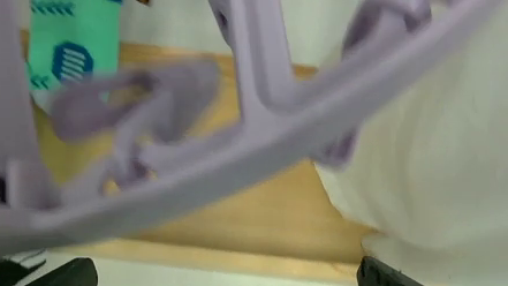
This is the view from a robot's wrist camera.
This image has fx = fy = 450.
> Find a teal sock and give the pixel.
(x=69, y=37)
